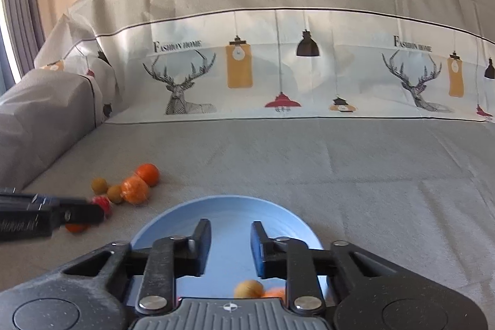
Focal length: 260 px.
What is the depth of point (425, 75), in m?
0.515
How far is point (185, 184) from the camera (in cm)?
38.5
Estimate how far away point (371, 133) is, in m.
0.444
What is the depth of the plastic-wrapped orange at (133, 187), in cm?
35.9
